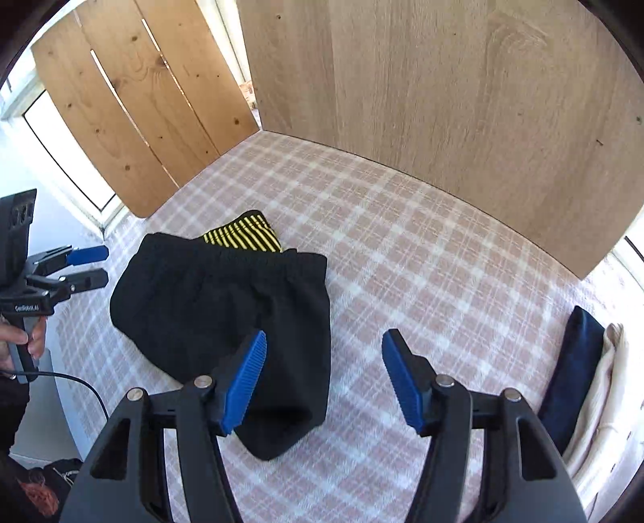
In this photo, of the point at (293, 138) and the point at (495, 270), the one closer to the camera is the point at (495, 270).
The distance from the camera to the point at (511, 314) comes out to 168 mm.
The scene depth at the point at (272, 260) is 225 mm.
The point at (495, 270) and the point at (272, 260) are 210 mm apart.
Measured from the camera, the farther of the point at (413, 299) and the point at (420, 446) is the point at (413, 299).
